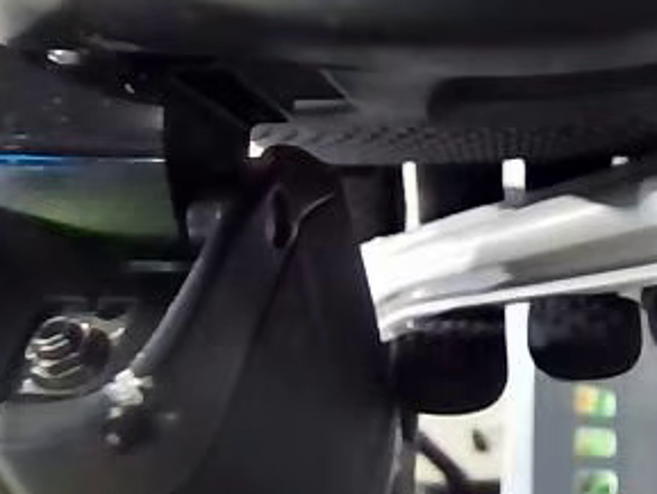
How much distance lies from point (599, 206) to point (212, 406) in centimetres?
5.2

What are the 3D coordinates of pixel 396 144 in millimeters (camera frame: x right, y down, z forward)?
(8, -12, 83)

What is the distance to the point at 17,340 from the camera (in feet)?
0.22

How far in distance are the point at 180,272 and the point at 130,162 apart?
0.01m

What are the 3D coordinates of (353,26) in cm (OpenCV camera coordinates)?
(0.2, -1.7, 5.4)

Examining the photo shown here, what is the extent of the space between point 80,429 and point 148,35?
32 millimetres

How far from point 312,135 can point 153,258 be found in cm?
2.4

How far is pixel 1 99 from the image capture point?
0.07 metres

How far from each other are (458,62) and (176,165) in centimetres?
2.7

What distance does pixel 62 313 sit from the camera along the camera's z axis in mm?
67

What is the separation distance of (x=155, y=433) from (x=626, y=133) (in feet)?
0.18

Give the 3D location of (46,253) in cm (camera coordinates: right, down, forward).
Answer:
(-2.6, 0.1, 6.9)

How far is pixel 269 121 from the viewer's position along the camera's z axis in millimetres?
73

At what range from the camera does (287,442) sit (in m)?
0.07

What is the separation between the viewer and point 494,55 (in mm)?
53

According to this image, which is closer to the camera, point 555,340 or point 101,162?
point 101,162

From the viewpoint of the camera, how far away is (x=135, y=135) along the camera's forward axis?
64mm

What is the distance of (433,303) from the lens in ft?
0.35

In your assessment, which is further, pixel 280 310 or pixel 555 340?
pixel 555 340

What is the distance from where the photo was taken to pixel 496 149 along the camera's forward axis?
0.261 ft
